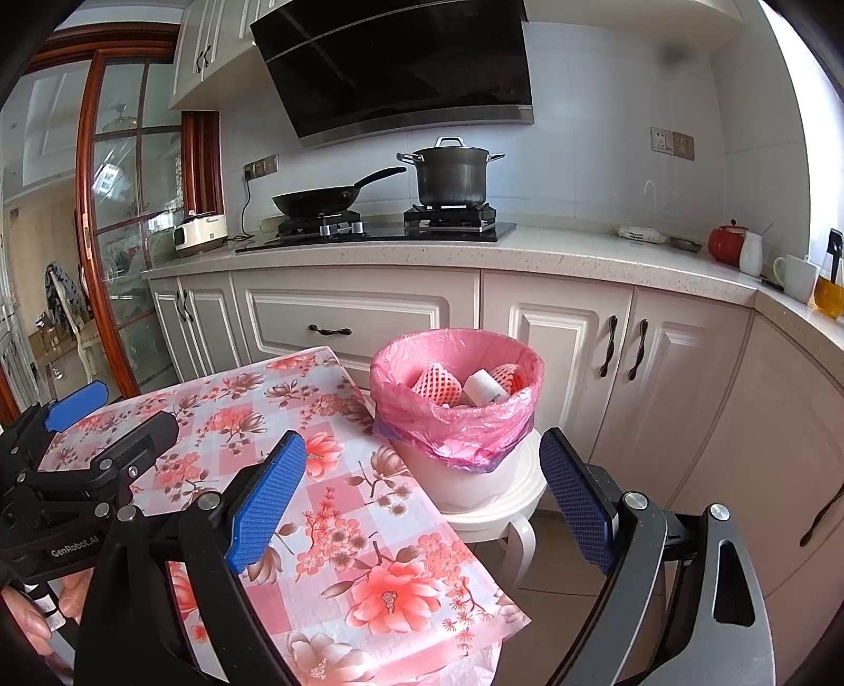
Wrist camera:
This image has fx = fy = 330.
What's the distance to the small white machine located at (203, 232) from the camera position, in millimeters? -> Approximately 1217 millimeters.
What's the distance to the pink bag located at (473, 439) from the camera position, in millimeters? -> Approximately 372 millimeters.
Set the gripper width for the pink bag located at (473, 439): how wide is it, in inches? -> Approximately 8.3 inches.
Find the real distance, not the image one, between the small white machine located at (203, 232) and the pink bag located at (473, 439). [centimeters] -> Approximately 154.1 centimeters.
